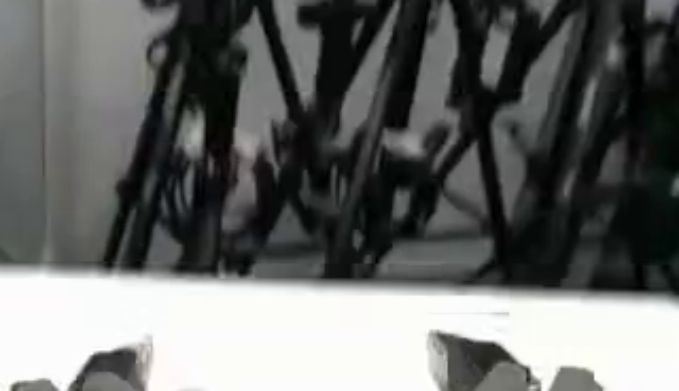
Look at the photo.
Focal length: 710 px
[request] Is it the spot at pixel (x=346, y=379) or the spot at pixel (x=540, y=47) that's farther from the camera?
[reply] The spot at pixel (x=540, y=47).
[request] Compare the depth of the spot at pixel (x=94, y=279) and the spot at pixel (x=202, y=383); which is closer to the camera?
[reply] The spot at pixel (x=202, y=383).
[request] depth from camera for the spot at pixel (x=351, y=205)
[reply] 92.0 centimeters.
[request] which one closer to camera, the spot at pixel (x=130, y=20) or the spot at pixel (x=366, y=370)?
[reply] The spot at pixel (x=366, y=370).
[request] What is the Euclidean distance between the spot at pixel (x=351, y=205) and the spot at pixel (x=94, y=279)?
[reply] 58.0 centimeters.
